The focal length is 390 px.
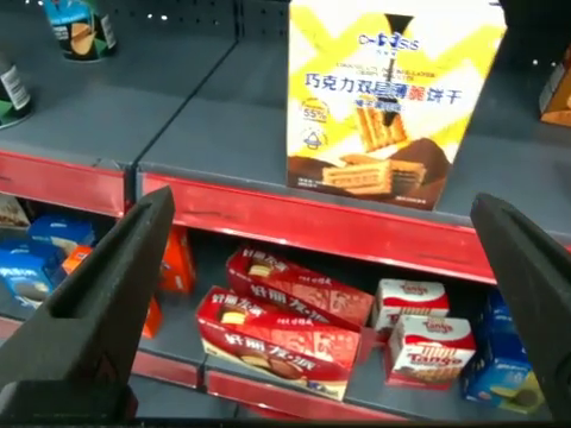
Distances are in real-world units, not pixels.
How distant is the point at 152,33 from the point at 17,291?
473 mm

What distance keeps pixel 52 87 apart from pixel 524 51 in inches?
20.84

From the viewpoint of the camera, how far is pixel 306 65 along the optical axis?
0.739 ft

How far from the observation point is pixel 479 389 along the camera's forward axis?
54.1 cm

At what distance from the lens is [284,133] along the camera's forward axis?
0.358 meters

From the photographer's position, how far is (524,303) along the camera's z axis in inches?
3.66

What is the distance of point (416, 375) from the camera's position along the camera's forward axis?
1.808 feet

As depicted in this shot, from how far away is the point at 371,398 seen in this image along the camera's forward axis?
0.577 meters

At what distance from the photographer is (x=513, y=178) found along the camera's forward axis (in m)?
0.317

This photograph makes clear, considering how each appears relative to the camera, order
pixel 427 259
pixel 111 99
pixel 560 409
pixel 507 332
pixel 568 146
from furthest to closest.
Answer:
pixel 507 332 > pixel 111 99 > pixel 568 146 > pixel 427 259 > pixel 560 409

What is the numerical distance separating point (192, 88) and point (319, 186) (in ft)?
0.705

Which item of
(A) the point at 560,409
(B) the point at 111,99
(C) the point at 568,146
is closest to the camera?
(A) the point at 560,409

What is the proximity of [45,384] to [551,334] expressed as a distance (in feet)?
0.324

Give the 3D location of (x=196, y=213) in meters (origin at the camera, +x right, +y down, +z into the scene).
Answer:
(-0.072, -0.001, 0.320)

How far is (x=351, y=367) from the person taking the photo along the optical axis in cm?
50.6

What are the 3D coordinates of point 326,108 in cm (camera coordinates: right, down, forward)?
(2.6, -6.6, 24.2)

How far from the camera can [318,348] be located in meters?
0.521

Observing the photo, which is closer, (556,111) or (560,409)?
(560,409)

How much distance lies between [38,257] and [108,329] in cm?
63.8

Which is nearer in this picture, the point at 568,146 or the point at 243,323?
the point at 568,146

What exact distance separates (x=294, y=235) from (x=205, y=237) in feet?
1.624

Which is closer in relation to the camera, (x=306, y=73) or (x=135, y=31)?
(x=306, y=73)

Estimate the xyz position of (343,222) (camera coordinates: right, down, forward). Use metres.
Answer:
(0.044, 0.006, 0.293)
